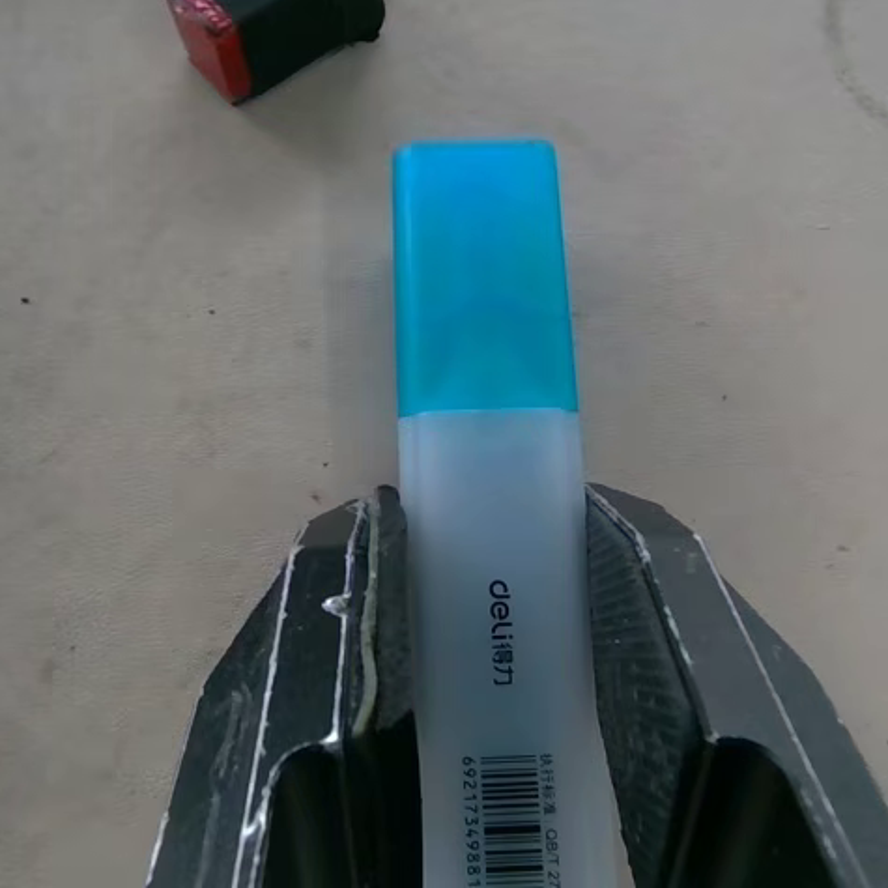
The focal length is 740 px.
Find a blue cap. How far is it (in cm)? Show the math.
Pixel: (483, 335)
Edge pixels: (395, 280), (565, 274)
Apparent size = √((565 − 395)² + (280 − 274)²) = 170 px
True size ≈ 2.2 cm
Depth = focal length × true size / apparent size = 740 × 2.2 / 170 = 9.6 cm
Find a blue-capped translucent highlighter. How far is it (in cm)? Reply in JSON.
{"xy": [513, 765], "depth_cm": 8.4}
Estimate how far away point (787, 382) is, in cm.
11.6
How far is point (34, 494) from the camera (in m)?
0.107
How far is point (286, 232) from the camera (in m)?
0.120
